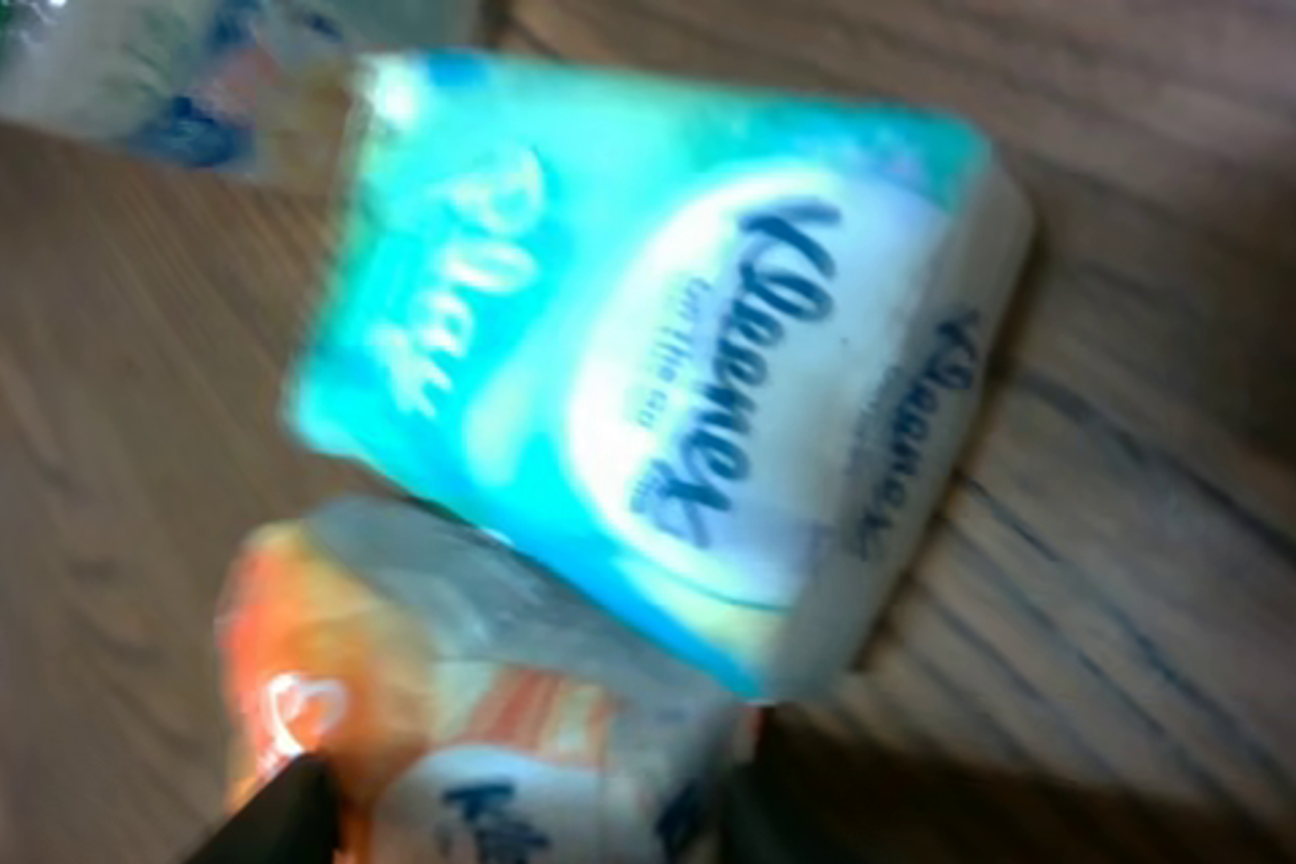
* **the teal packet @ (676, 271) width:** 48 millimetres.
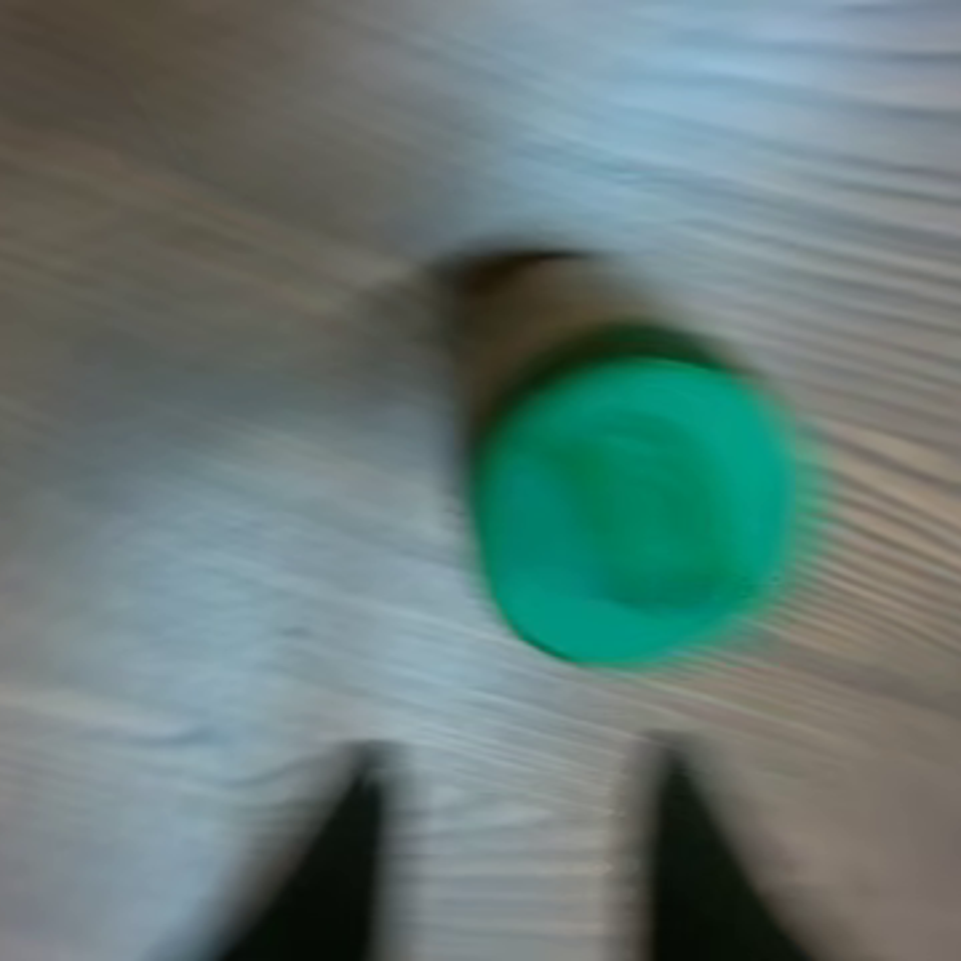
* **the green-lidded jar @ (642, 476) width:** 56 millimetres.
